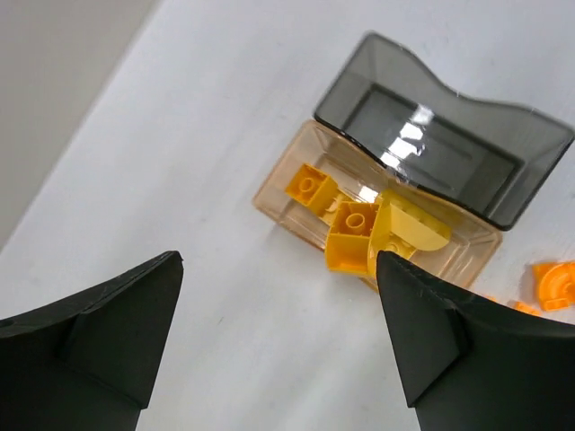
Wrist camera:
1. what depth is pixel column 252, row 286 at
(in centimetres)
33.0 cm
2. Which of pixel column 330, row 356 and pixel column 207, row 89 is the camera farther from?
Pixel column 207, row 89
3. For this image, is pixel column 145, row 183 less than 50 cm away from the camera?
Yes
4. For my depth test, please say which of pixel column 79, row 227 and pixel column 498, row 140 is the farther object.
Pixel column 79, row 227
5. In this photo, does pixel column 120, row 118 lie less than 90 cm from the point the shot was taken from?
Yes
